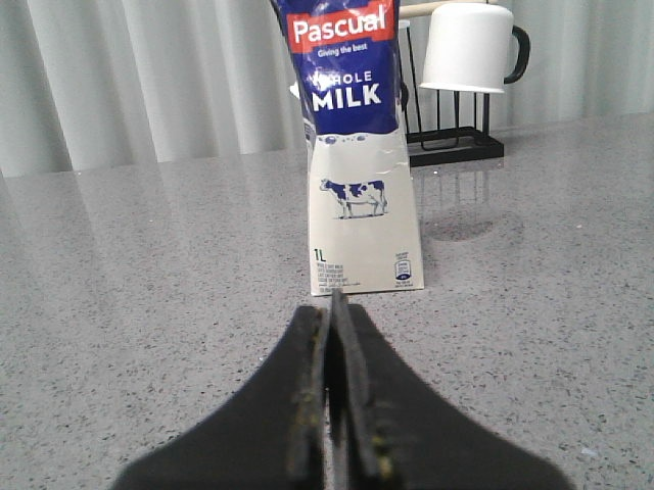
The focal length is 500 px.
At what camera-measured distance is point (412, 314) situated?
30.1 cm

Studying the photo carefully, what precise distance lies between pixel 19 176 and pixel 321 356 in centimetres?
86.0

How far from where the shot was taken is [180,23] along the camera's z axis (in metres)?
0.719

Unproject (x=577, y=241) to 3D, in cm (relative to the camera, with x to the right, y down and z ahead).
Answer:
(18.3, 1.4, 37.1)

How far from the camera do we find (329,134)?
0.905 ft

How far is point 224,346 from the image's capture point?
0.292 m

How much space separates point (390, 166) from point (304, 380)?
0.216m

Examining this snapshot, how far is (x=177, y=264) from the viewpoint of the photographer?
40.9 cm

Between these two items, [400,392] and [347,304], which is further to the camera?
[347,304]

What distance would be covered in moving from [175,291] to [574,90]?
26.30 inches

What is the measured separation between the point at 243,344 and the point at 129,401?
0.066 meters

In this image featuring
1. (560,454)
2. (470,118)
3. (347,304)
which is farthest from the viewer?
(470,118)

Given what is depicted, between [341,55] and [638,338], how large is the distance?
211 mm

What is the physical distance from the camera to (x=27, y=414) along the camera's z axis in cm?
25.4

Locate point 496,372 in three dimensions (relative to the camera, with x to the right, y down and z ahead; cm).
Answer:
(8.2, 7.3, 24.6)

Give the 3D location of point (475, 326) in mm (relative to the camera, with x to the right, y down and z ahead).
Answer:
(83, 58, 283)

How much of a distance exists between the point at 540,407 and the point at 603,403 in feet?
0.088

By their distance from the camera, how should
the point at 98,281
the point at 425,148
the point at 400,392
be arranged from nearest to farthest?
the point at 400,392, the point at 98,281, the point at 425,148

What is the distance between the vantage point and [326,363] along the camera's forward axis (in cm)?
10.3

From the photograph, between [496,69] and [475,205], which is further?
[496,69]

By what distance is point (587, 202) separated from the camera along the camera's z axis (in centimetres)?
44.0

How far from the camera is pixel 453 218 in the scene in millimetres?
437

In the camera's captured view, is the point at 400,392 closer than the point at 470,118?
Yes
